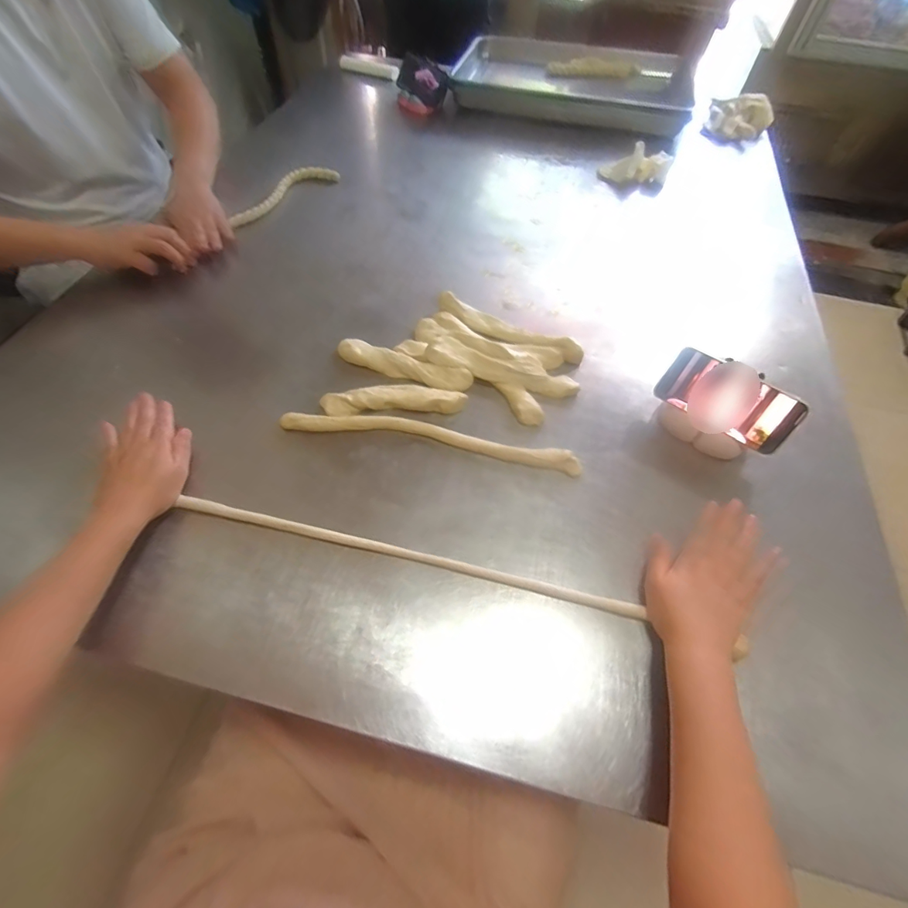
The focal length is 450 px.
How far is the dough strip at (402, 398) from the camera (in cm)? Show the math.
Edge pixels: (320, 401), (467, 398)
Real size ≈ 19.0 cm
Size in the image = √((467 - 320)² + (401 - 398)²) = 147 px
Distance = focal length · real size / size in the image = 450 · 19.0 / 147 = 58.2 cm
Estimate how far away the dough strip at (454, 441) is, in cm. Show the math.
Edge pixels: (286, 414), (578, 462)
Real size ≈ 36.4 cm
Size in the image = √((578 - 286)² + (462 - 414)²) = 296 px
Distance = focal length · real size / size in the image = 450 · 36.4 / 296 = 55.3 cm
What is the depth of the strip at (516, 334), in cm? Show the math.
Edge pixels: (439, 303), (583, 359)
Real size ≈ 22.4 cm
Size in the image = √((583 - 439)² + (359 - 303)²) = 155 px
Distance = focal length · real size / size in the image = 450 · 22.4 / 155 = 65.0 cm
